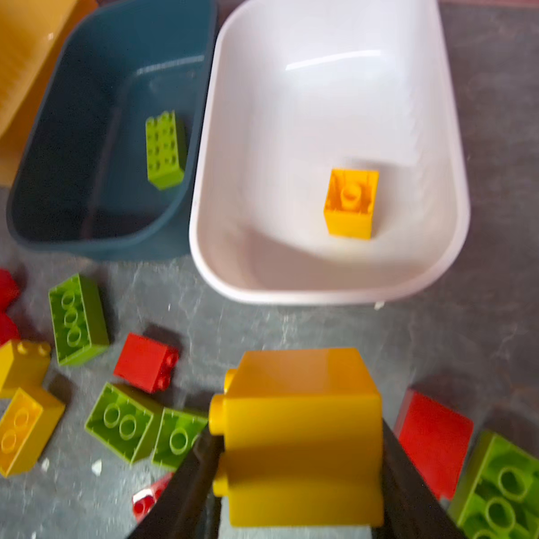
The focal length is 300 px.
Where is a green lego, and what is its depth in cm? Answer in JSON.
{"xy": [508, 485], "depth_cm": 15.9}
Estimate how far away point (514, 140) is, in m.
0.231
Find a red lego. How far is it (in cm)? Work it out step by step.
Position in the image: (146, 362)
Edge pixels: (120, 355), (170, 373)
Size in the image = √((170 - 120)² + (373 - 355)²) = 53 px
Physical size ≈ 4.2 cm
Depth = focal length · physical size / size in the image = 300 · 4.2 / 53 = 23.8 cm
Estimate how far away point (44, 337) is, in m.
0.278
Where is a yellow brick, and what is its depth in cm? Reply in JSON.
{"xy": [17, 364], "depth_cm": 24.4}
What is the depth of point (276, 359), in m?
0.102
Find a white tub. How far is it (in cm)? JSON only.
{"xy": [331, 92], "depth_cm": 28.0}
